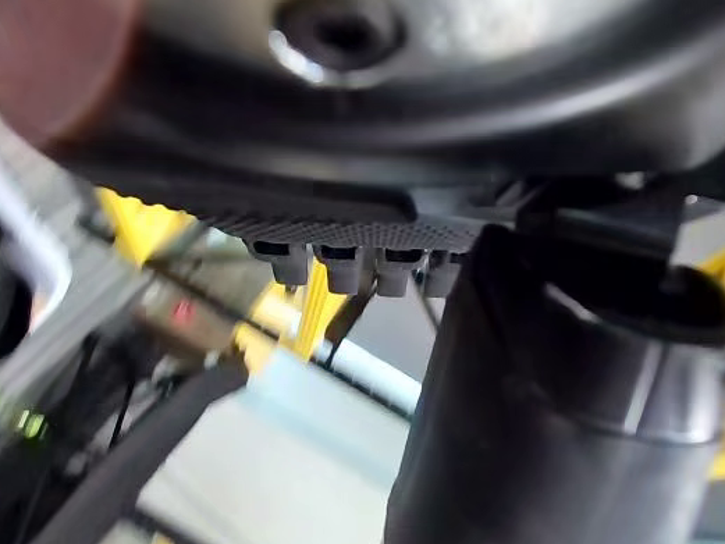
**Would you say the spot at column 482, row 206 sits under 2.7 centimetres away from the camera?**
No

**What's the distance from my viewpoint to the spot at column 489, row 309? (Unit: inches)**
2.2 inches

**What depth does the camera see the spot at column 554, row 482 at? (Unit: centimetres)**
5.2 centimetres

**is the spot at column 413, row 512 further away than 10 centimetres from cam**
No

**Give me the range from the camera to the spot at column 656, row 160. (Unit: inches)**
2.0 inches

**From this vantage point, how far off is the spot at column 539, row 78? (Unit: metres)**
0.044 metres

